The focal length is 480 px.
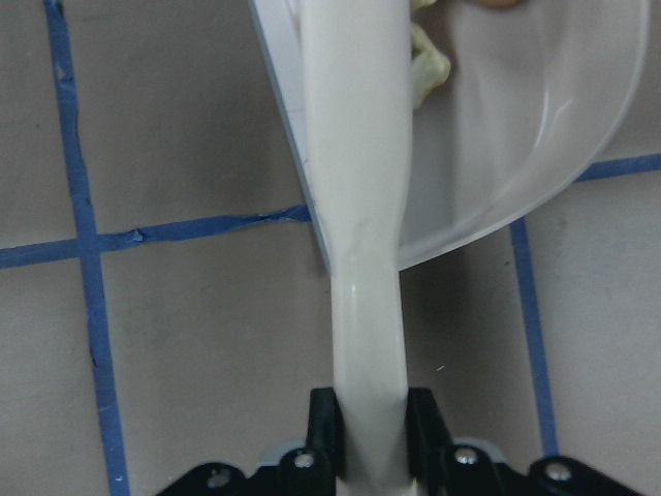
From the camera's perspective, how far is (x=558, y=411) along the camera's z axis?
0.916 ft

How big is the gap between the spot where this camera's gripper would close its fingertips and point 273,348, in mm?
110

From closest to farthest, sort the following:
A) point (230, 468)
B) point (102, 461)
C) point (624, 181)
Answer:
point (230, 468), point (102, 461), point (624, 181)

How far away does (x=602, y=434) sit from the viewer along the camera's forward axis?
282mm

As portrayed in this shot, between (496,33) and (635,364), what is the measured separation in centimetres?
21.2

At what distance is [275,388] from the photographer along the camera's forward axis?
0.259 m

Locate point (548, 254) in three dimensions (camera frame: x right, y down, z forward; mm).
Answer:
(127, 3, 282)

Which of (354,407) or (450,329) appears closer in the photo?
(354,407)

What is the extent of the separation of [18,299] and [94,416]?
72 mm

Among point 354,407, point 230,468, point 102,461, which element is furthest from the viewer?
point 102,461

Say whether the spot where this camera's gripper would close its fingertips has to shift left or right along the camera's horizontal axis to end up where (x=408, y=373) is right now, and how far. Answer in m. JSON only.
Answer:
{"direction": "right", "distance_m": 0.030}

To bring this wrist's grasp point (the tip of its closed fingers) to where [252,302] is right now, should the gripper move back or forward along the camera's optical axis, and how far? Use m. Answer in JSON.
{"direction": "forward", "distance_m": 0.100}

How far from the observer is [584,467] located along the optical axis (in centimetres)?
10.7

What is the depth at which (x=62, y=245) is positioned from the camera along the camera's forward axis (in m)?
0.249

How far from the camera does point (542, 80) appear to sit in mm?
273

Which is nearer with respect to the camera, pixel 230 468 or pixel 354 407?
pixel 230 468

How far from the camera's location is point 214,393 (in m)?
0.255

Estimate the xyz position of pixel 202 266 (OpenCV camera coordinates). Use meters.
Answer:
(-0.070, 0.009, 0.257)

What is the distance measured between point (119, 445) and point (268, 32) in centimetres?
23.1

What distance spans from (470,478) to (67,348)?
0.721ft

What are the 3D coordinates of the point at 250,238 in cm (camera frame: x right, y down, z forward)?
(-4.5, -0.6, 26.1)

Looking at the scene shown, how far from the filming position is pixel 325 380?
0.263 metres

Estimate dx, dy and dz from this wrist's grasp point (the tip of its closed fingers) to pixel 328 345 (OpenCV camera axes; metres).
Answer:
(-0.015, -0.005, 0.104)

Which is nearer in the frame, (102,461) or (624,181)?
(102,461)

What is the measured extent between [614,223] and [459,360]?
4.97 inches

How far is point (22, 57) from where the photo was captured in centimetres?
25.1

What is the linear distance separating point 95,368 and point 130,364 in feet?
0.058
